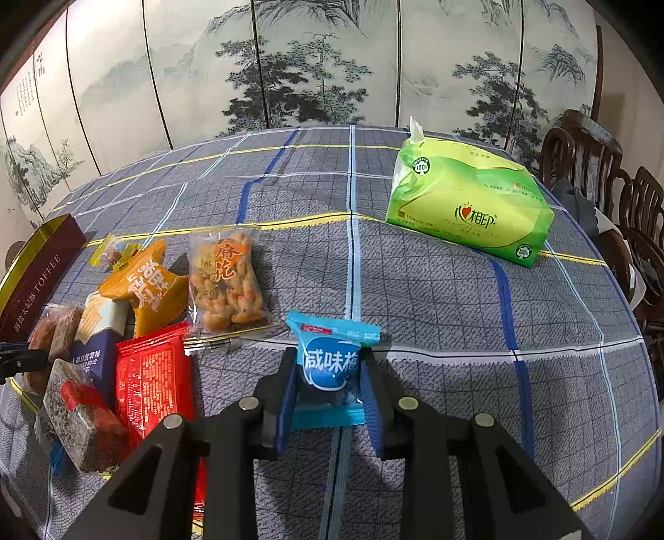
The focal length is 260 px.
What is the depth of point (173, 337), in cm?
12.8
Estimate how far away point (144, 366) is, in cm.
11.3
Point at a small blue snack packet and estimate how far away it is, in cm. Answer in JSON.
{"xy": [328, 344], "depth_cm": 10.6}
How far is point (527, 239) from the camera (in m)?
0.146
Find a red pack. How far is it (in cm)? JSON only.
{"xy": [153, 387], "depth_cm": 10.5}
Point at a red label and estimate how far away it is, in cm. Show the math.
Pixel: (305, 327)
Endpoints: (301, 326), (331, 332)
Size in pixels = √((331 − 301)² + (332 − 326)²) = 31 px
Real size ≈ 1.4 cm
Distance from the camera = focal length × real size ÷ size in pixels = 260 × 1.4 ÷ 31 = 11.7 cm
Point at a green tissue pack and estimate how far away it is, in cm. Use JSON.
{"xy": [455, 192], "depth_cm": 15.6}
